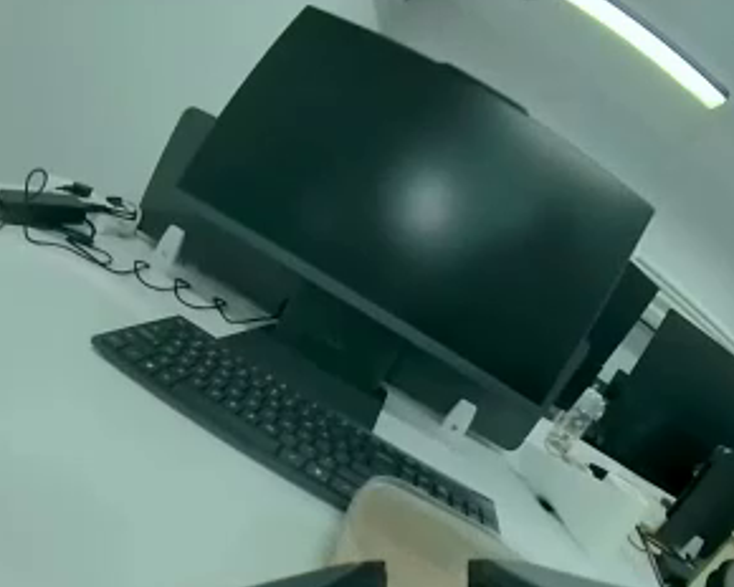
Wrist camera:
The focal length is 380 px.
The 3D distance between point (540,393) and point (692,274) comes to 3.025 m.
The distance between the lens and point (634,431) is 0.719 m.
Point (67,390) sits 0.237 m from the camera.
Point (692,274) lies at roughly 2.371 m from the camera.
